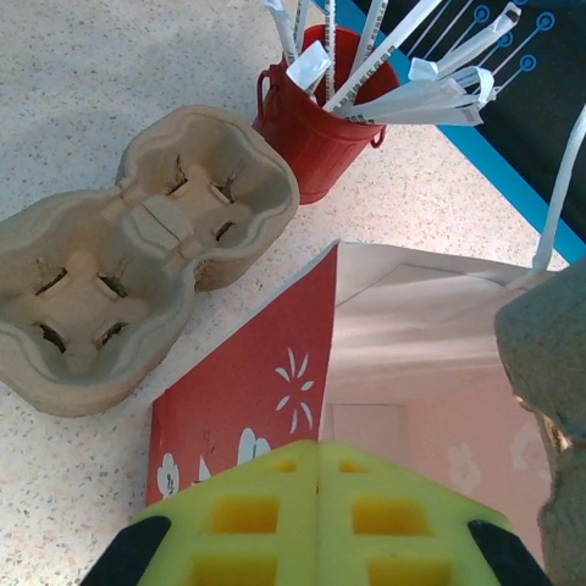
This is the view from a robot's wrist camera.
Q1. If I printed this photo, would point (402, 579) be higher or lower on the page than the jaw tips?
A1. lower

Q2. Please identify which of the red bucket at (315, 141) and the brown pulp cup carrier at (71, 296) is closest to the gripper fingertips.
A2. the brown pulp cup carrier

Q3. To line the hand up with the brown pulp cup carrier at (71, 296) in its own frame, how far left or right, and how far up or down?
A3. left 0.145 m / down 0.055 m

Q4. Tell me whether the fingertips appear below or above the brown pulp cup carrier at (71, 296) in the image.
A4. below

